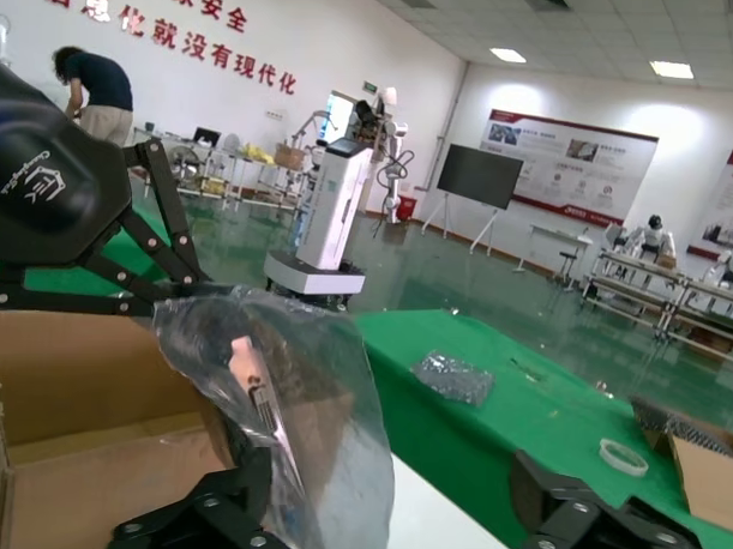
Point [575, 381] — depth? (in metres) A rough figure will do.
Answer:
1.32 metres
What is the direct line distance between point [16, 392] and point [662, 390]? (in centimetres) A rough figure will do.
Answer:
441 centimetres
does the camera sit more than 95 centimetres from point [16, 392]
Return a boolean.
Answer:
False
